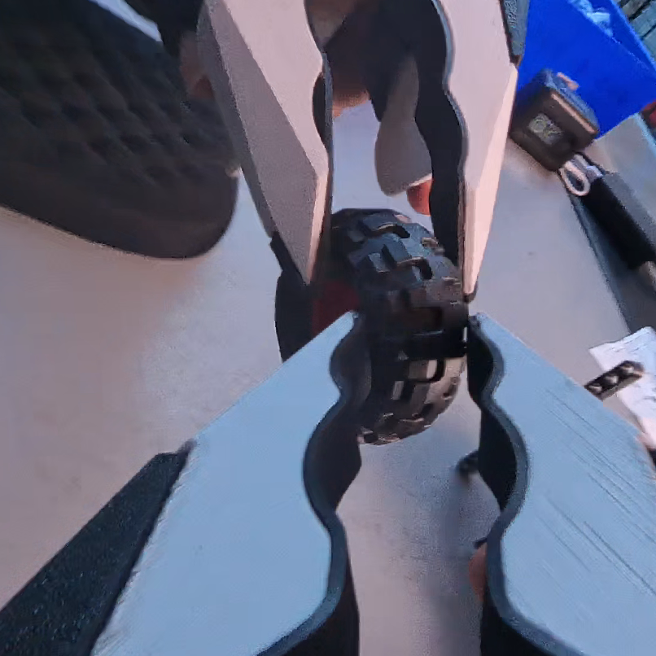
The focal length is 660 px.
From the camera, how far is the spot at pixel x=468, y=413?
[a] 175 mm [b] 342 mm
b
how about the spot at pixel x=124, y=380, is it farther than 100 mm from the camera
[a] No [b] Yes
b
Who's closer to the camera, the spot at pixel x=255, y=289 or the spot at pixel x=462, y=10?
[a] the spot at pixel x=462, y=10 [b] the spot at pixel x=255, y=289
a
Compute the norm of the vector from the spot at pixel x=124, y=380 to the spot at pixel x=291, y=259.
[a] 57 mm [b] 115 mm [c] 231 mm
b
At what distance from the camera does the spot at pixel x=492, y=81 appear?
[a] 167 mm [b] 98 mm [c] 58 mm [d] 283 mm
a
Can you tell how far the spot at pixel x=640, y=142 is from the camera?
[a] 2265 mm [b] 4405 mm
b
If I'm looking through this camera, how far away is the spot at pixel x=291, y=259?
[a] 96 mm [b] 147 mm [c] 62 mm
b
